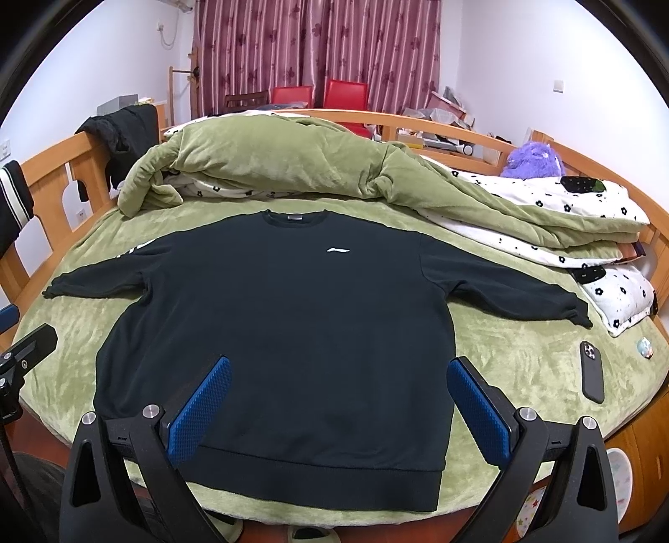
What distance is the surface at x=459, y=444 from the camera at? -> 25.3 cm
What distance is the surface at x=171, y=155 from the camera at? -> 62.9 cm
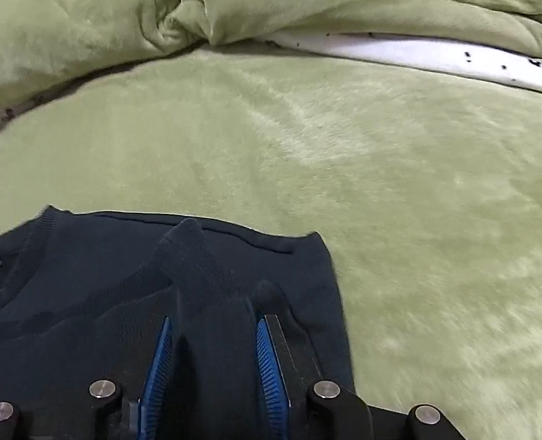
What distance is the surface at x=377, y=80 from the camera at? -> 34.3 cm
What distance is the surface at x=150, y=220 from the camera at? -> 22.4 cm
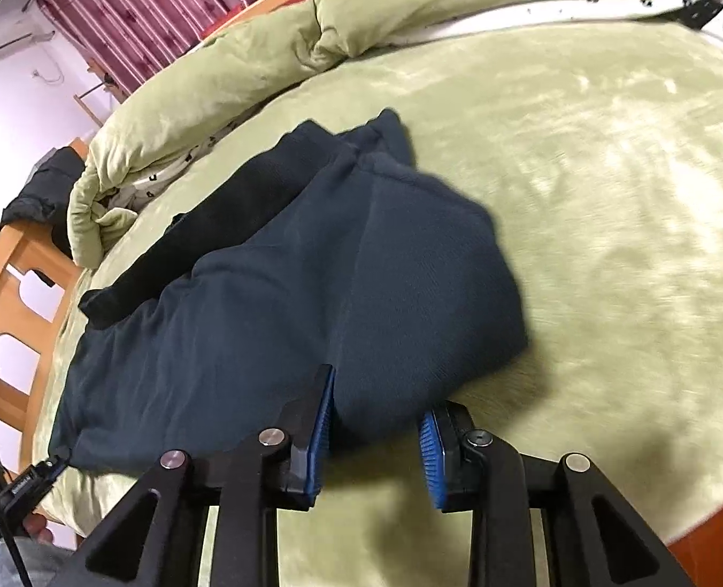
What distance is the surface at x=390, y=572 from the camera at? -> 11.2 cm
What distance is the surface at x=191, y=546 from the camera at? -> 4.9 cm
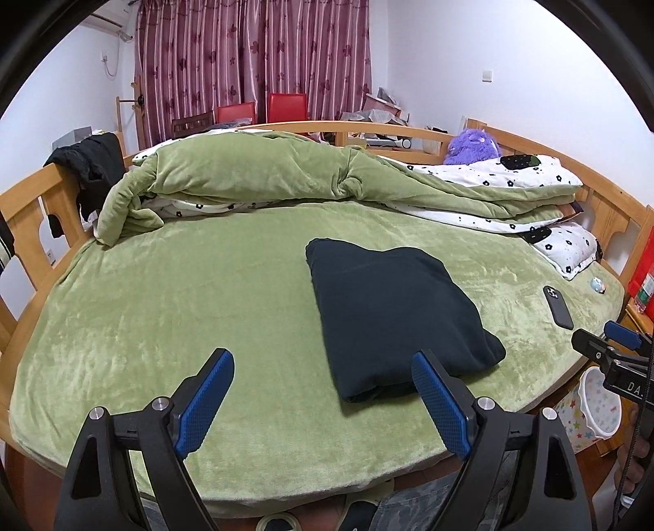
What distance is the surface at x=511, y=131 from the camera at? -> 92.8 cm
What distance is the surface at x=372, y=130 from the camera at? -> 108.3 cm
